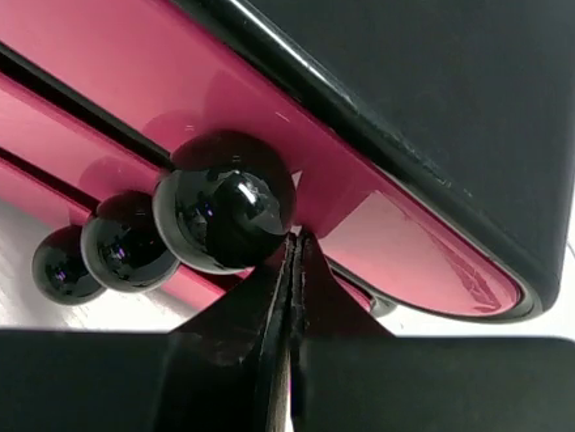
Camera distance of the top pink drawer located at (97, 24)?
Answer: About 10.0 cm
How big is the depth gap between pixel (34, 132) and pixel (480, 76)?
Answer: About 2.9 cm
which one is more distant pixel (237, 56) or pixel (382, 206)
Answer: Pixel (382, 206)
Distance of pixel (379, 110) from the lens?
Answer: About 10.2 cm
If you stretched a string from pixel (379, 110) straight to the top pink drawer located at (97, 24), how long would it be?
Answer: About 5.8 cm
